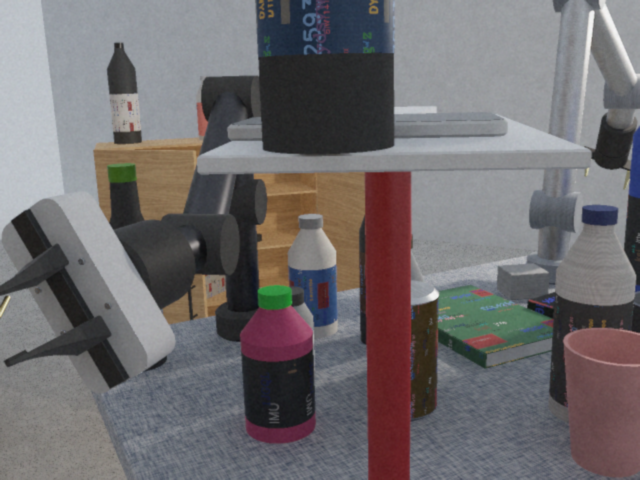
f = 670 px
<question>How much farther than the surface at column 238, row 326 is the block at column 522, row 281 from the camera? (in m) Digits only.</question>
<answer>0.126</answer>
<question>Estimate depth: the bottle at column 315, row 273. (in m) Digits only.</question>
<answer>0.817</answer>
<question>How far back from the lens is the surface at column 363, row 272? (in m) Digits only.</question>
<answer>0.793</answer>
